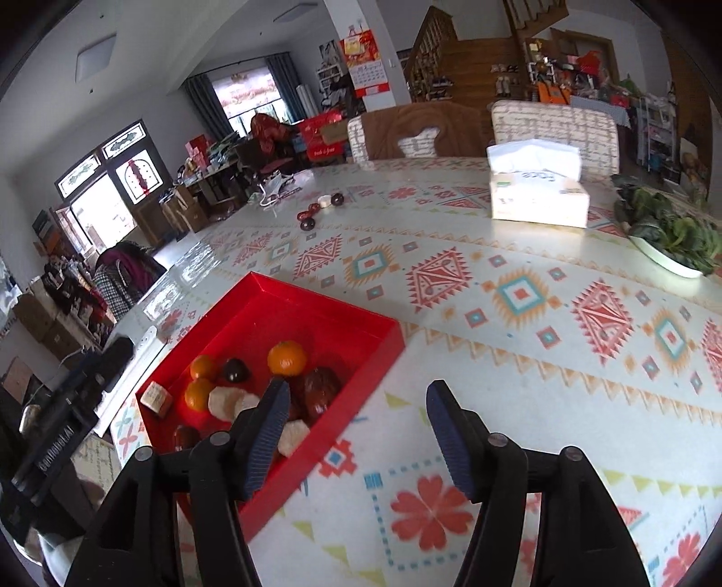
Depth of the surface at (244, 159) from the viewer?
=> 114.9 inches
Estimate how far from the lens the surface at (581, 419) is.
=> 5.5 inches
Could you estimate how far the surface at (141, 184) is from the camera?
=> 135.2 inches
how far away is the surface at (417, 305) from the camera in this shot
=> 10.6 inches
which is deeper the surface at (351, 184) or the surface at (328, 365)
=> The surface at (351, 184)
